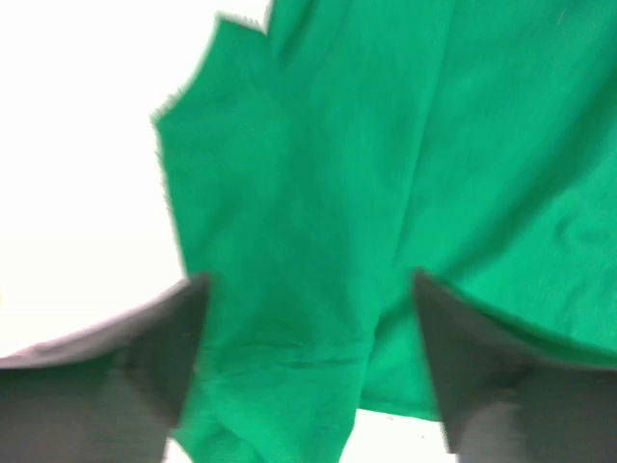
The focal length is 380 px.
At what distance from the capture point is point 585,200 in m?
0.232

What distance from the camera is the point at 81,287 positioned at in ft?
0.728

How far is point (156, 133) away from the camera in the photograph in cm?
21.6

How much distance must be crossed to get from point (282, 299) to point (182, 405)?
100 mm

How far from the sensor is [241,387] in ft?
0.692

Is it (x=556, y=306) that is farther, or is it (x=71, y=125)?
(x=556, y=306)

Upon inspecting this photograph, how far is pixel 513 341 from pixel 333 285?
0.473 feet

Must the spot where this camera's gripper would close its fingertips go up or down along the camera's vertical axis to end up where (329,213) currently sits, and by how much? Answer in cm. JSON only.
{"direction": "up", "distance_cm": 3.0}

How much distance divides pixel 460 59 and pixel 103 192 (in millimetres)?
220

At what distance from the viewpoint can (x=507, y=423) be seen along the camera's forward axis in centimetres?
7.8

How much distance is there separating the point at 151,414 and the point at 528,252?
0.737ft

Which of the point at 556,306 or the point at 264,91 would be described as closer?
the point at 264,91

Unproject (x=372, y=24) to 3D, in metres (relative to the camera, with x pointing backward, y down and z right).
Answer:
(-0.213, -0.119, 0.033)

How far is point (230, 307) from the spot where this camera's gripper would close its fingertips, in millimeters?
85

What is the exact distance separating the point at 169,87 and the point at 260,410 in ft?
0.627

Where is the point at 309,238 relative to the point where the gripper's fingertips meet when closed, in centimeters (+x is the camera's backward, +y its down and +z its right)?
(-7.3, -1.5, -0.1)

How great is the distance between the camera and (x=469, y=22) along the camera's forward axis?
21.4cm

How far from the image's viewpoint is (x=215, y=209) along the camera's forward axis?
8.36 inches

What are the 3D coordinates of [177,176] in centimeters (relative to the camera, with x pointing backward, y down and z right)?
(-21.2, -3.2, -7.6)

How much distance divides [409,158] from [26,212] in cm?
22.4

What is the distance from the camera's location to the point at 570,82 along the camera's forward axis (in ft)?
0.723

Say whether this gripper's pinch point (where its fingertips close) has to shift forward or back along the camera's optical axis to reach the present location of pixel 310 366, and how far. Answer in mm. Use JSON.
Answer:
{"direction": "forward", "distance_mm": 59}

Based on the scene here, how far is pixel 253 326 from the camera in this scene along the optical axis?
215 mm

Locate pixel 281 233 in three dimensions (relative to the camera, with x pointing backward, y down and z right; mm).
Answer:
(-220, 0, -19)
